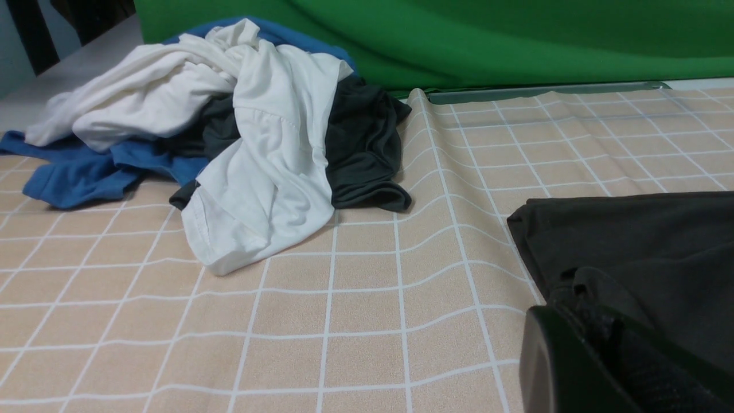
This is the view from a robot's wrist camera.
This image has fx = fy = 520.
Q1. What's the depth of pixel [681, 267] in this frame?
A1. 306 mm.

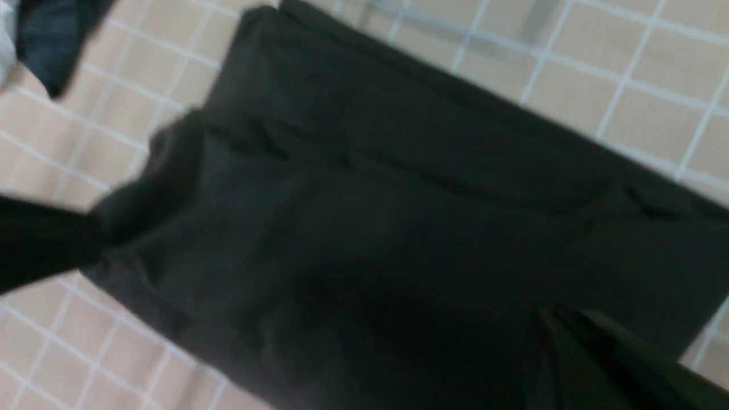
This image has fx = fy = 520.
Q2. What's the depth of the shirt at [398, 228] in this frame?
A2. 315 mm.

